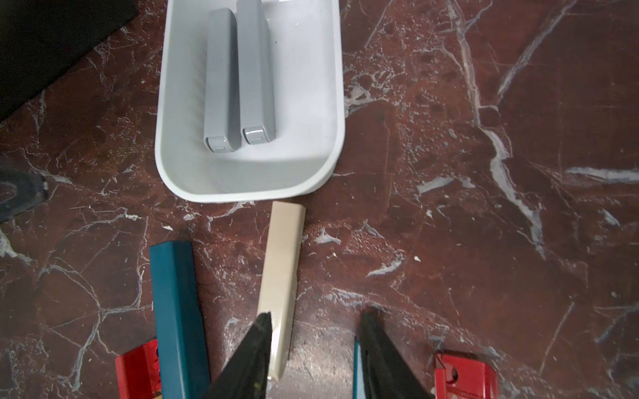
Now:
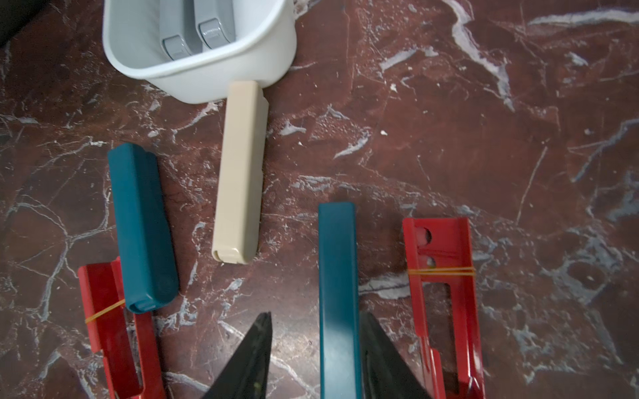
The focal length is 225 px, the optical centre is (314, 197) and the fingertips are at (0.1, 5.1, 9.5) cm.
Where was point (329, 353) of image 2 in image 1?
out of view
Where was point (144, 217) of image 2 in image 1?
[183, 319]
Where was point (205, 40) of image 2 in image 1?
[248, 140]
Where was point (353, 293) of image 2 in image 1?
out of view
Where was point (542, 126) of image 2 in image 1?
[571, 281]
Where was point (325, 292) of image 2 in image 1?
out of view
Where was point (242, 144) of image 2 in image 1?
[284, 268]
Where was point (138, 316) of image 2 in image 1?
out of view
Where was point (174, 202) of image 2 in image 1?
[207, 292]
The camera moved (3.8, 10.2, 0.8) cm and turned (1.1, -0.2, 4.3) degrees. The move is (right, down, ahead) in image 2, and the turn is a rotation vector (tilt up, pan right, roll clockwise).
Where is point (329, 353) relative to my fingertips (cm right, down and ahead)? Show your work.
Same point in image 1: out of view, so can't triangulate
Estimated depth: about 14.8 cm
Right of the camera: about 1.0 cm
Down from the camera: about 9.6 cm
From the fingertips = (right, down, depth) - fingertips = (1.0, 9.6, 14.8) - (0.1, 5.1, 9.5) = (0.9, 4.5, 5.3) cm
Would closing now pinch that exact spot? no
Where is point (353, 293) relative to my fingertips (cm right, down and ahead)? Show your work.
Same point in image 1: out of view, so can't triangulate
Estimated depth: about 15.1 cm
Right of the camera: about 2.7 cm
Down from the camera: about 6.1 cm
From the fingertips = (right, down, depth) - fingertips = (2.7, 6.1, 15.1) - (0.1, 5.1, 9.5) = (2.6, 1.0, 5.6) cm
Would closing now pinch that exact spot? no
